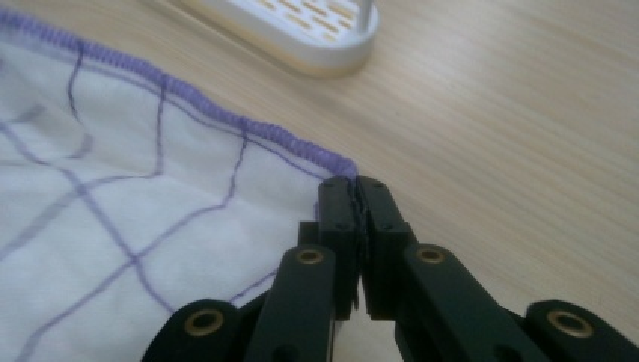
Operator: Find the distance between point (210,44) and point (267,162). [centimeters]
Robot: The distance is about 10.8 centimeters.
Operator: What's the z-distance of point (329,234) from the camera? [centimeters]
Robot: 7.9 centimeters or so.
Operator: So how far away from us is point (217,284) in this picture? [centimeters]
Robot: It's about 15.0 centimeters away.
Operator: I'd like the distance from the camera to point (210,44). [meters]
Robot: It's about 0.226 meters away.
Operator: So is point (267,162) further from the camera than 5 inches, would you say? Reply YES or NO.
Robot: YES.
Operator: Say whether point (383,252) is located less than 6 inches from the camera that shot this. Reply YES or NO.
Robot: YES.
